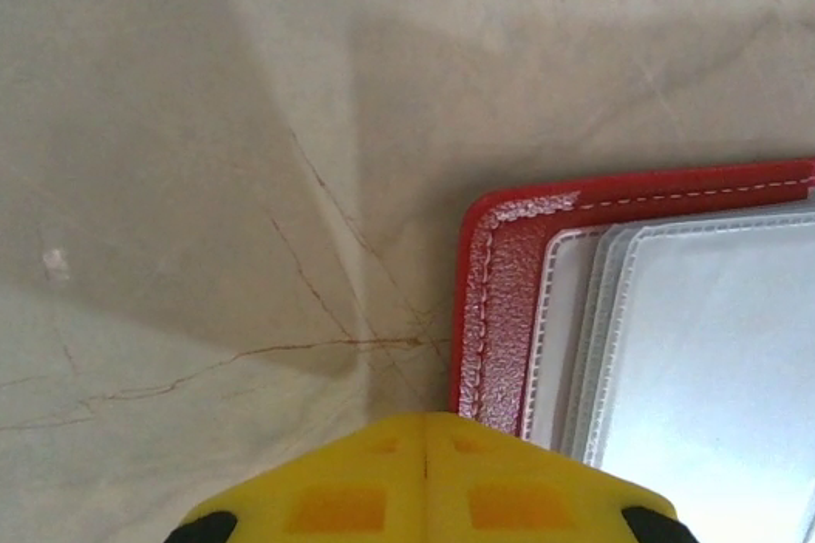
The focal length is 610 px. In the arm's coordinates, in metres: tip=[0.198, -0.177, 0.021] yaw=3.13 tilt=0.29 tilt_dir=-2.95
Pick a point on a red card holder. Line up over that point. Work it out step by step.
Red card holder: at (508, 229)
Going straight down, the gripper lands at: (414, 416)
Offset right in the picture ≈ 0.014 m
Offset up in the picture ≈ 0.033 m
Picture right, in the arm's axes = (cos(yaw), sin(yaw)) = (cos(3.13), sin(3.13)) = (-1.000, 0.012)
Picture up, in the arm's axes = (-sin(yaw), cos(yaw)) = (-0.012, -1.000)
Move = offset right × picture right + offset up × picture up = 0.014 × (-1.000, 0.012) + 0.033 × (-0.012, -1.000) = (-0.014, -0.033) m
Goal = tip + move = (0.198, -0.177) + (-0.014, -0.033) = (0.184, -0.210) m
Length of the move = √((-0.014)² + (-0.033)²) = 0.036 m
Lined up to begin with (within 0.02 m)? 0.036 ≥ 0.02, so no
